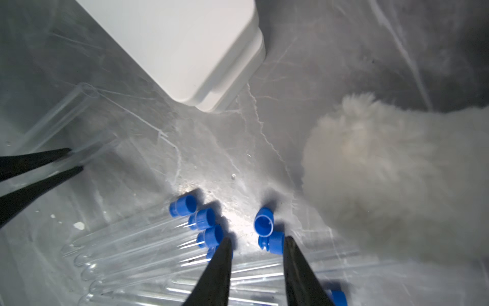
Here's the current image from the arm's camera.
**How far in front of the tool tip does the white rounded-corner plastic box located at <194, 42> sit along the gripper's axis, ignoring sideways offset (meters)?**
0.041

**How far in front of the tool tip does the blue stopper located at <263, 219> sit along the gripper's axis, ignoring sideways offset (meters)?**
0.036

**aim check on the blue stopper located at <263, 219>, tolerance 0.05 m**
Yes.

**Vertical offset of the white rounded-corner plastic box w.r.t. gripper axis, end-effector frame. I need it in meters. Positive means down.**
-0.094

**Tell me the sideways distance I'd have to cover to line up with the white rounded-corner plastic box. I need it in meters. Count right as positive.**
-0.031

